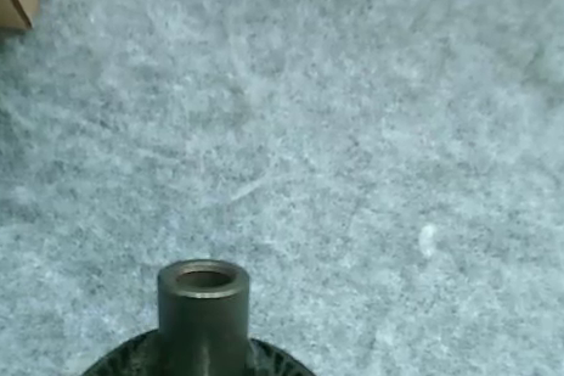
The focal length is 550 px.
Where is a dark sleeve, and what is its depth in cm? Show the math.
Pixel: (202, 318)
Edge pixels: (165, 354), (249, 353)
Size in the image = sqrt((249 - 165)^2 + (354 - 353)^2) = 84 px
Physical size: about 1.7 cm
Depth = focal length * physical size / size in the image = 550 * 1.7 / 84 = 11.1 cm
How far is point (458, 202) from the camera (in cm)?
16.1
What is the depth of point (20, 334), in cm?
14.9
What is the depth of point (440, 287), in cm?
16.0
